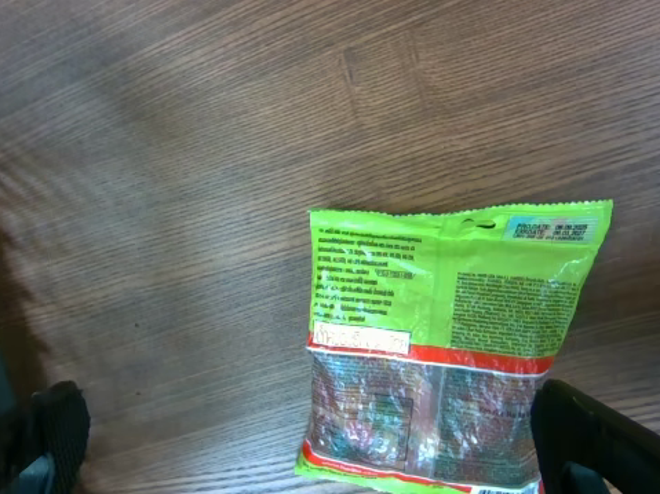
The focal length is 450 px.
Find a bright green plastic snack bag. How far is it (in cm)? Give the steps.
Location: (444, 299)
Edges: (309, 336), (557, 349)
Size in the image = sqrt((557 - 309)**2 + (349 - 336)**2) = 248 px
True size ~ 12.3 cm
Distance from the camera = focal length * true size / size in the image = 450 * 12.3 / 248 = 22.3 cm
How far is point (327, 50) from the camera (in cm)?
24.2
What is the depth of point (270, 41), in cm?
24.5
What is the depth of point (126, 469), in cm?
29.1
